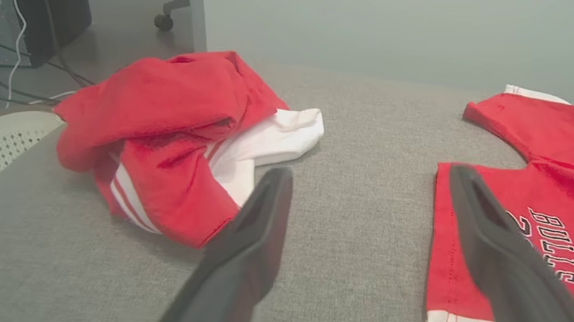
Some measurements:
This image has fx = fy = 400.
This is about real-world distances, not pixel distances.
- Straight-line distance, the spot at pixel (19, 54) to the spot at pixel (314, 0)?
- 101.0 centimeters.
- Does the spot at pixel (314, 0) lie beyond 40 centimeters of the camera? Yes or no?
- Yes.
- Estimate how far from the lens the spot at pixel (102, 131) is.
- 27.4 centimeters.
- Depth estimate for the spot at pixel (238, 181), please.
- 28.4 centimeters.
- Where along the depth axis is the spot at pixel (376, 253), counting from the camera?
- 24.0 centimeters.
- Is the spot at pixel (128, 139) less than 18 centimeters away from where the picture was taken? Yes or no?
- No.
